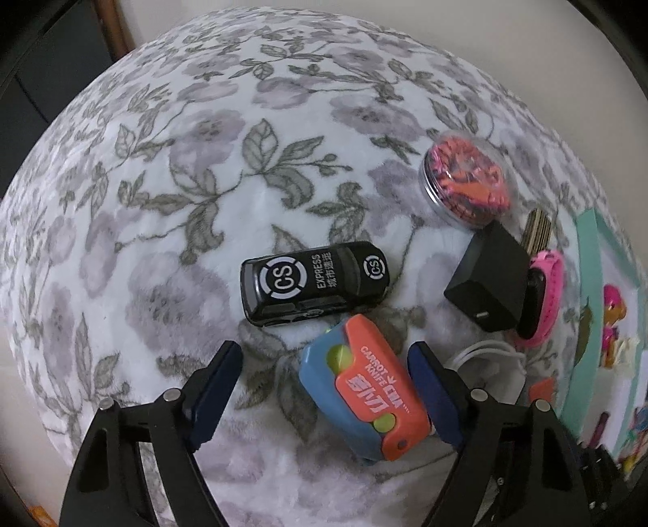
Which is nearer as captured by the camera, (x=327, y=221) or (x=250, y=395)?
(x=250, y=395)

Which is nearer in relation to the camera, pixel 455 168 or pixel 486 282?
pixel 486 282

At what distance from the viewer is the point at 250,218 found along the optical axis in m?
0.13

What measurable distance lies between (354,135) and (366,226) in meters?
0.07

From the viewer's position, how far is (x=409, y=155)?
153 mm

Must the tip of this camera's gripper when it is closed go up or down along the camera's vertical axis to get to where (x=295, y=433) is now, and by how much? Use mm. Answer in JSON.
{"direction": "down", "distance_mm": 42}

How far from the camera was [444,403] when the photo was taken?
69 millimetres

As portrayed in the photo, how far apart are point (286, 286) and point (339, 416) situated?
0.194ft

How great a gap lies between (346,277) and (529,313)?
4.55 inches

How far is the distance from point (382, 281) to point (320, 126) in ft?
0.40

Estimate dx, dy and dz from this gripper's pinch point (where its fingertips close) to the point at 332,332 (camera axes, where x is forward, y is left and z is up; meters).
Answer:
(-0.032, -0.004, 0.013)

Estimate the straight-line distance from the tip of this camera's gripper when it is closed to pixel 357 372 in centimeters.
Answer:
3.9

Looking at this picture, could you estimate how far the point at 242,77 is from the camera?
173 millimetres

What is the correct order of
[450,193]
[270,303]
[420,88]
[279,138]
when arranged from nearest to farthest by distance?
[270,303] < [450,193] < [279,138] < [420,88]

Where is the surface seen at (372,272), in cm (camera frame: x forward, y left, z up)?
(11.4, -2.3, 0.3)

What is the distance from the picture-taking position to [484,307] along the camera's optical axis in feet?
0.36

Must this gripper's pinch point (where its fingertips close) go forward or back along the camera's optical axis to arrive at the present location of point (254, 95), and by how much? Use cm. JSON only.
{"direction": "forward", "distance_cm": 3.3}

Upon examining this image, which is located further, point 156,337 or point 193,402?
point 156,337

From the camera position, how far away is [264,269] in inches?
3.92

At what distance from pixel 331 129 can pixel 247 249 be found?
0.10m

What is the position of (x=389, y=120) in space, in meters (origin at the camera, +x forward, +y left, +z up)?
(0.162, -0.053, 0.125)

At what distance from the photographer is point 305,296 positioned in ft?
0.33

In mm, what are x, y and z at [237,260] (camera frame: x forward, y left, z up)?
(127, 45, 10)

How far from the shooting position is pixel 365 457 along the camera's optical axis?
9.0 cm

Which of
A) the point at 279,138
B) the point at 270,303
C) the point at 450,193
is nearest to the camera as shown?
the point at 270,303

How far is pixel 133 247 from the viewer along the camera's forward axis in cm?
12.4

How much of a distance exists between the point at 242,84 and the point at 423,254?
0.697ft
